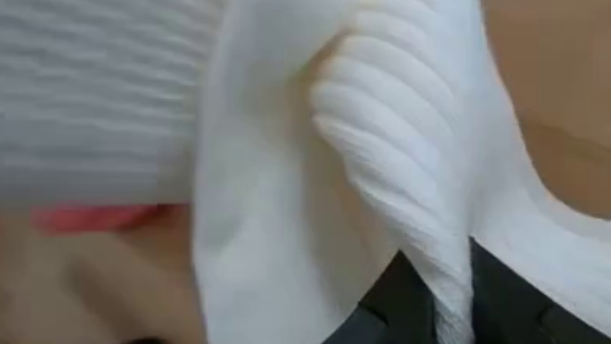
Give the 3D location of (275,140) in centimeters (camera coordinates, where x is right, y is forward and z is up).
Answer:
(-0.7, 12.7, 0.8)

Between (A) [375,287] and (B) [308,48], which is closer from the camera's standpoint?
(A) [375,287]

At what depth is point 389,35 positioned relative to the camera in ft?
0.349

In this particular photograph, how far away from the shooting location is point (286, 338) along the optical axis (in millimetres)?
131

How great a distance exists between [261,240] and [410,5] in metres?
0.067

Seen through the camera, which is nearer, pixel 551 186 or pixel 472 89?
pixel 472 89

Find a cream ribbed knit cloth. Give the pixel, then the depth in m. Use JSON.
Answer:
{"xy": [402, 121], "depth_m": 0.099}

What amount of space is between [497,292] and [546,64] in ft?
0.380

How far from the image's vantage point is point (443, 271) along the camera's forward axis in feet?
0.267

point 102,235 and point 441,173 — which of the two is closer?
point 441,173

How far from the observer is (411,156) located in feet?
0.315

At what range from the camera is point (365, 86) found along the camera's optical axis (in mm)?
103

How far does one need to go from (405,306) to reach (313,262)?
5.9 centimetres

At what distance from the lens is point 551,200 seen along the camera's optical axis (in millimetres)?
140

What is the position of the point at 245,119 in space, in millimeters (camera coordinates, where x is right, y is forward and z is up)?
(-14, 125, 12)

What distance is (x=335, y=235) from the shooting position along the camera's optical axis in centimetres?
12.6

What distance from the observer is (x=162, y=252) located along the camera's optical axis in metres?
0.266

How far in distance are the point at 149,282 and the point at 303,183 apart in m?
0.168
